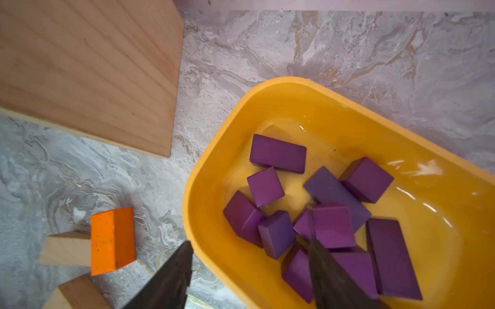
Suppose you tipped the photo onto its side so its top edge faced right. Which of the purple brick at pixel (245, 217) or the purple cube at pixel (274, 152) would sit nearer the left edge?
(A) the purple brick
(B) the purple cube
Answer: A
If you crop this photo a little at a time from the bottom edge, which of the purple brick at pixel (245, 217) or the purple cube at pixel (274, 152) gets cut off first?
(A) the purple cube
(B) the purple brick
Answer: B
